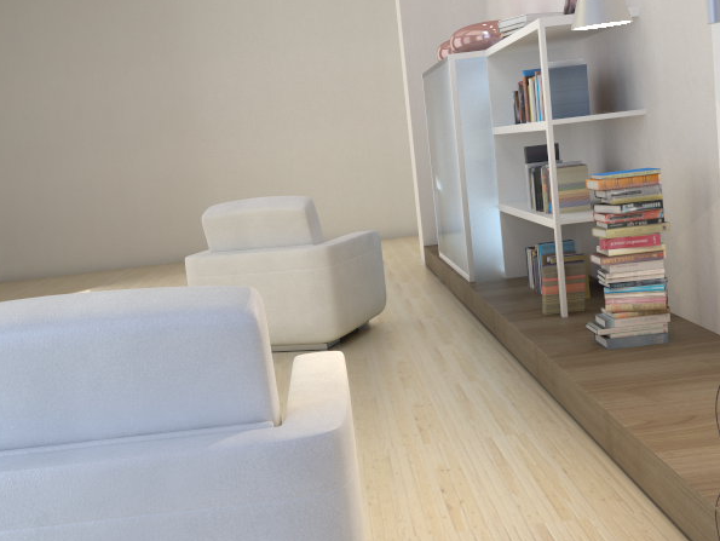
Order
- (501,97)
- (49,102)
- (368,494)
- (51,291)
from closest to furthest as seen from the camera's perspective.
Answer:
1. (368,494)
2. (501,97)
3. (51,291)
4. (49,102)

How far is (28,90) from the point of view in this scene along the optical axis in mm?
12006

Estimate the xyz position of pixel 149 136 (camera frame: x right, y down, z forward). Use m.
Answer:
(-2.38, -1.52, 12.12)

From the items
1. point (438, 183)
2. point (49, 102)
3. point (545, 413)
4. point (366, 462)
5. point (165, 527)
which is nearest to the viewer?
point (165, 527)

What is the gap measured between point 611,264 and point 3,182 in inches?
368

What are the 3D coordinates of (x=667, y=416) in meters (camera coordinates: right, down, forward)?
(0.93, 0.45, 3.28)

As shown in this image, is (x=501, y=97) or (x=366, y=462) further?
(x=501, y=97)

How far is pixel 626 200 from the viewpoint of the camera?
427cm

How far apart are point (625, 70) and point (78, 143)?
813cm

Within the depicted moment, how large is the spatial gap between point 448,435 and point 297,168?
8542 millimetres

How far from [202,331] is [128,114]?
10539 millimetres

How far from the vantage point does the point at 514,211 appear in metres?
6.14

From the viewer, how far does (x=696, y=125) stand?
4.42 meters

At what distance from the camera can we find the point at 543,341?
4.63 metres

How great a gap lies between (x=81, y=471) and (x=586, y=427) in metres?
2.25

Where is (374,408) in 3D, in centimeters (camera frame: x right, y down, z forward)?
(6, 57, 444)

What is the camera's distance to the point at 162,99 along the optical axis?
39.6 feet

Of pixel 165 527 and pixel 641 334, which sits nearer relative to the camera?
pixel 165 527

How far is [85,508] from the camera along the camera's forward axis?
1.93m

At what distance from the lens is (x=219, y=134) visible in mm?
12145

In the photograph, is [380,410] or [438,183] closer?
[380,410]

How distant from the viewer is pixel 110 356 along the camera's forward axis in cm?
198

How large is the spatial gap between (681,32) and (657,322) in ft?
3.92
